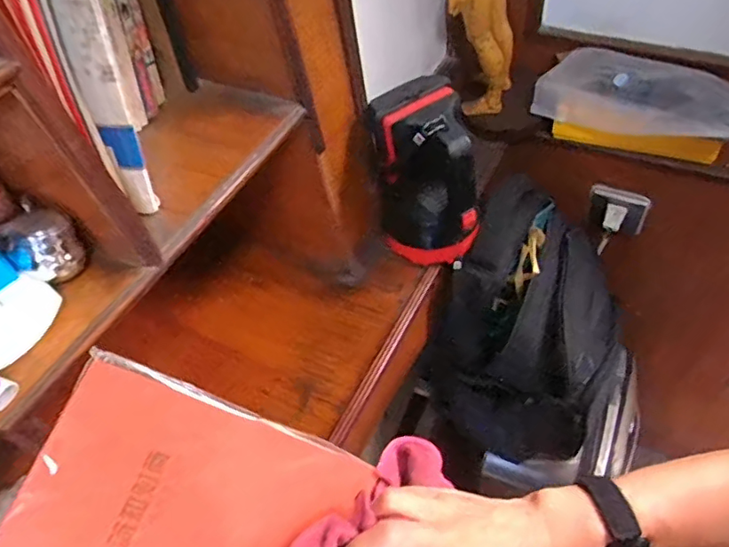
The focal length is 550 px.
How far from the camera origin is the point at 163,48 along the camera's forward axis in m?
0.562

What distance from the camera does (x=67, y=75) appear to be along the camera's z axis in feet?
1.345

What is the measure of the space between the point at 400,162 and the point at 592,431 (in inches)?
25.61

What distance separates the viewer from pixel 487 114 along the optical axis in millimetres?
907

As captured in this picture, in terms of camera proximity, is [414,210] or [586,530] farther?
[414,210]

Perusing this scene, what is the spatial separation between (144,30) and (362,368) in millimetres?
426

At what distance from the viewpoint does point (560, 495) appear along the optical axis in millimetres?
404

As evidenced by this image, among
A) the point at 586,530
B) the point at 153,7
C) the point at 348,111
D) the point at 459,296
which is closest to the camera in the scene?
the point at 586,530

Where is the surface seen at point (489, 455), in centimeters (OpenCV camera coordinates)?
(23.5, 34.0, 102.3)

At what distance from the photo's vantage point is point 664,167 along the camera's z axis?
2.695ft

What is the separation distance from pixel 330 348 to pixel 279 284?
0.134 m

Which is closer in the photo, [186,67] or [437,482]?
[437,482]

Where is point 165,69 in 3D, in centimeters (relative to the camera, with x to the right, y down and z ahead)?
(-20.1, -20.7, 58.2)

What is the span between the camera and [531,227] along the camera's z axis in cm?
75.3

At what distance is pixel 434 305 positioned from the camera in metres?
0.819

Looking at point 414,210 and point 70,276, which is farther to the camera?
point 414,210

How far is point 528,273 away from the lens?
74.5cm

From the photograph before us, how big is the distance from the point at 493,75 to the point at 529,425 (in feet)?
1.882

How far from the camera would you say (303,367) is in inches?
26.73

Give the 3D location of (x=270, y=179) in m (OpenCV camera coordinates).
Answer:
(-0.124, -0.124, 0.749)

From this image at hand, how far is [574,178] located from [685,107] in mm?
212

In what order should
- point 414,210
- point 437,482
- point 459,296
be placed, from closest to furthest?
point 437,482, point 414,210, point 459,296

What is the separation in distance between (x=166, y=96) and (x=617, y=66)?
2.094ft
